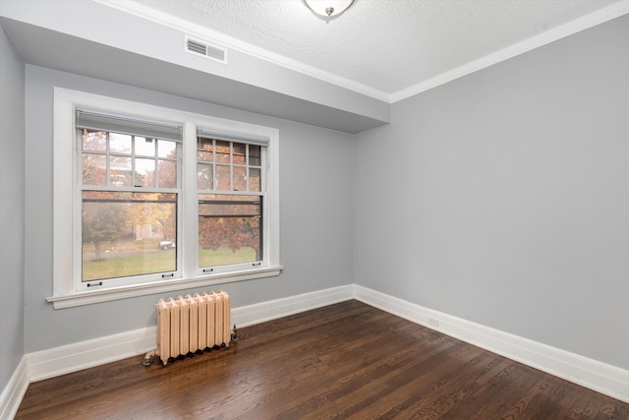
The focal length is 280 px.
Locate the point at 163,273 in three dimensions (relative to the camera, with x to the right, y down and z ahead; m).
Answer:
(-1.60, 0.68, 3.01)

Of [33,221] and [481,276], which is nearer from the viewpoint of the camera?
[33,221]

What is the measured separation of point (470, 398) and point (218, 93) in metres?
3.48

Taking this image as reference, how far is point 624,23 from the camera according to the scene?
6.97 feet

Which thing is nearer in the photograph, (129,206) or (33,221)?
(33,221)

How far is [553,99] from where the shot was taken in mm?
2465

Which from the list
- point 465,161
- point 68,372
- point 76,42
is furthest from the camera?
point 465,161

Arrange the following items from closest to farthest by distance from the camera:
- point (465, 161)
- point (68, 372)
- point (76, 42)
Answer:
point (76, 42) → point (68, 372) → point (465, 161)

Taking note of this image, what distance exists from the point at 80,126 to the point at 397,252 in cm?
371

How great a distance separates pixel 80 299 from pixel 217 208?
1498 mm

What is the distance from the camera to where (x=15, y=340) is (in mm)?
2092

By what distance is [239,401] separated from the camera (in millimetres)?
2082

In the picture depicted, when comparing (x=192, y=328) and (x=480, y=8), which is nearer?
(x=480, y=8)

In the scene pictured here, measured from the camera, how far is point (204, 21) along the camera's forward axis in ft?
7.68

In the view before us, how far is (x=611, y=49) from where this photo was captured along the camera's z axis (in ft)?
7.16

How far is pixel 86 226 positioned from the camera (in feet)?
8.74

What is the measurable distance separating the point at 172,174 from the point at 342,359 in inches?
102

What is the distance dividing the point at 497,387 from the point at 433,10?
301 cm

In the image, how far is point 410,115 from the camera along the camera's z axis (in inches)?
143

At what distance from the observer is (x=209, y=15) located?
2.27m

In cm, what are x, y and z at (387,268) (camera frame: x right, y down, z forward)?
(102, 81, 394)

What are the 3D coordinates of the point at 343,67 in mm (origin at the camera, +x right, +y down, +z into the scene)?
(314, -1543, 3066)

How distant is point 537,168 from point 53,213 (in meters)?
4.26
